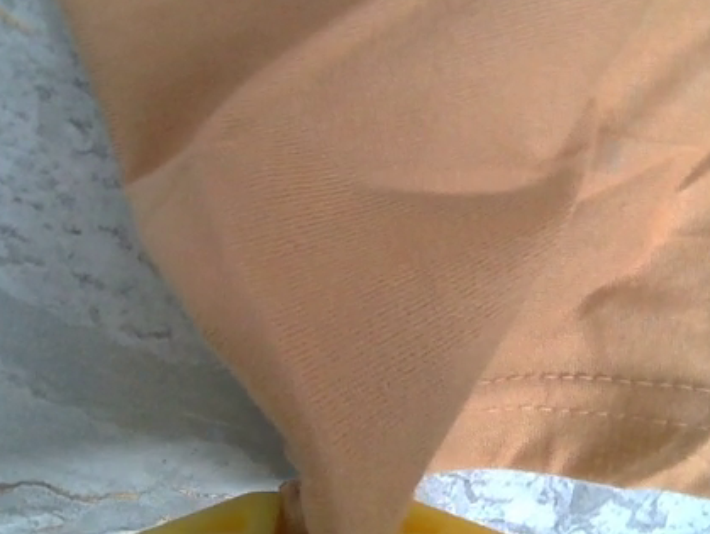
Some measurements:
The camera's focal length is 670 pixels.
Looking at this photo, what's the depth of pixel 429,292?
74 mm
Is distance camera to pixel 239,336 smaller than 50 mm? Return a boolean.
false
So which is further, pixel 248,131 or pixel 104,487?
pixel 104,487
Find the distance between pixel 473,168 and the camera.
93 mm
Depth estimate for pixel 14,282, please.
89 mm
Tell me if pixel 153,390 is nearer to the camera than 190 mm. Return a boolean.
true
